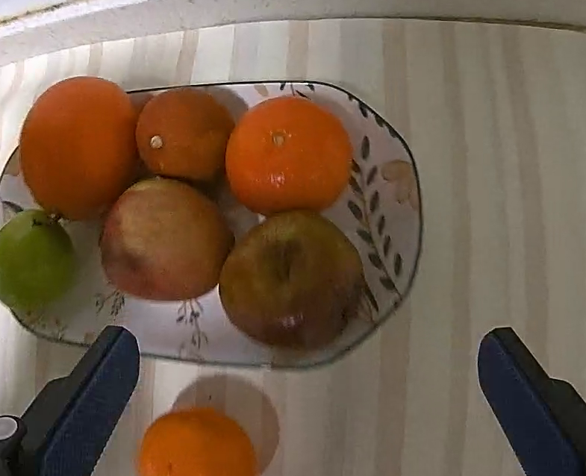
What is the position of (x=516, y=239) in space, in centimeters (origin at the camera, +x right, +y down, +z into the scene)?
(12.8, 0.3, 24.4)

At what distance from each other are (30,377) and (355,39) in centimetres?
32.2

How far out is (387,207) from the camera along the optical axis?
0.24 metres

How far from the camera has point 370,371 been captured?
0.798 feet

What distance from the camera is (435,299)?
0.805 ft

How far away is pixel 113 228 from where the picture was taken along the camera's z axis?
0.21 m

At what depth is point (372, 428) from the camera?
0.24m

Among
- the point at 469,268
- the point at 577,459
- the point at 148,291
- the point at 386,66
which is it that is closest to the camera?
the point at 577,459

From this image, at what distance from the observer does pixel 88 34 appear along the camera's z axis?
1.008ft

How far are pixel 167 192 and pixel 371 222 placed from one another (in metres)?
0.11

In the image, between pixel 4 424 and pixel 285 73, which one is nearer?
pixel 4 424

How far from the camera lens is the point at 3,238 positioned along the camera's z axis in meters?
0.23

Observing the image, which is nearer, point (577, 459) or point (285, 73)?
point (577, 459)

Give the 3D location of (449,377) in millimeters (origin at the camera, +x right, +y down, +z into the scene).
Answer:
(85, 78, 236)

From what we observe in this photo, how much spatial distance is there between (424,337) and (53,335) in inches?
8.50

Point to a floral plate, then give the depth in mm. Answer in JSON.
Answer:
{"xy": [396, 177], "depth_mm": 240}

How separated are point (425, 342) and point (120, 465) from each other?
20.1cm

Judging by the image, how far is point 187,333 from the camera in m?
0.25
